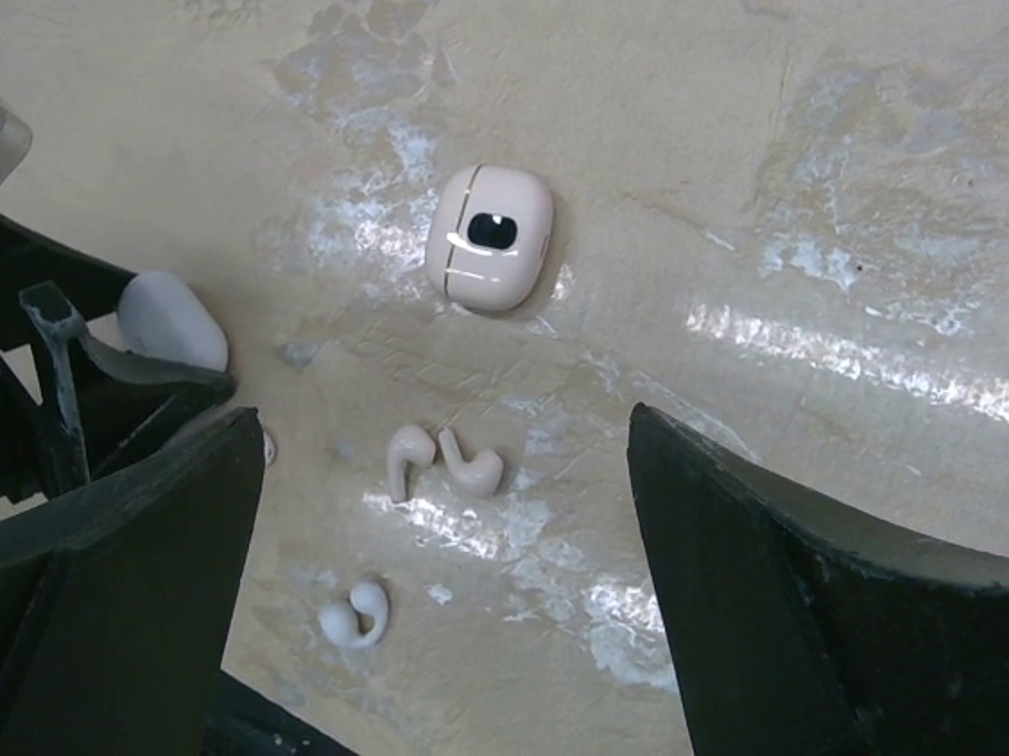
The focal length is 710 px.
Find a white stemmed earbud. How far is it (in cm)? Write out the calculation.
Position in the image: (477, 477)
Edge pixels: (444, 454), (498, 481)
Size in the image = √((498 - 444)² + (481 - 454)²) = 60 px
Real size ≈ 2.3 cm
Depth = focal length · real size / size in the image = 710 · 2.3 / 60 = 27.2 cm
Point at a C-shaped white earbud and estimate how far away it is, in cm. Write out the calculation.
Position in the image: (366, 599)
Edge pixels: (329, 639), (388, 598)
Size in the image = √((388 - 329)² + (639 - 598)²) = 72 px
Real size ≈ 2.7 cm
Depth = focal length · real size / size in the image = 710 · 2.7 / 72 = 26.6 cm
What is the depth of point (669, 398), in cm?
24.5
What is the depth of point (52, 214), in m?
0.39
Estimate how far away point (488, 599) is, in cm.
26.1
